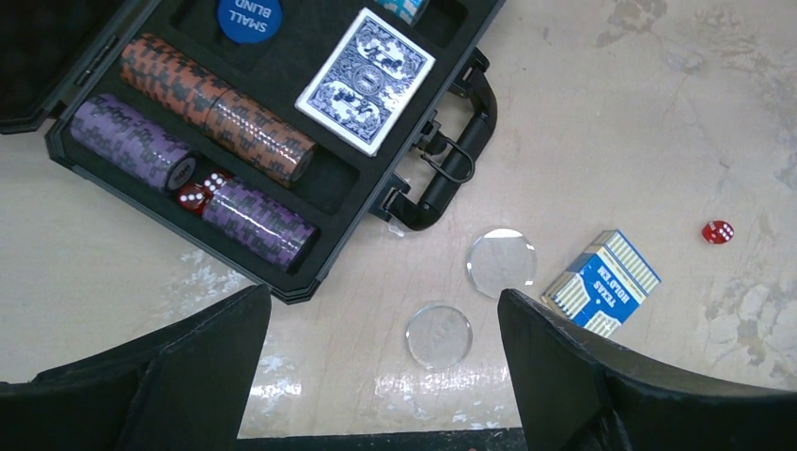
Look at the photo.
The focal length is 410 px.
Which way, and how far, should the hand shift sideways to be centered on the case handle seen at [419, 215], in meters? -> It's 0.020 m right.
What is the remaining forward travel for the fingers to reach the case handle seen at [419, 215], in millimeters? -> Something like 149 mm.
